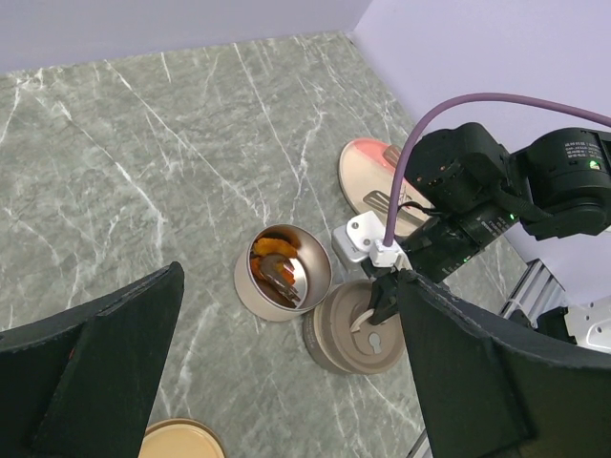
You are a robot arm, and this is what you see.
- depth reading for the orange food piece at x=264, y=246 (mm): 491
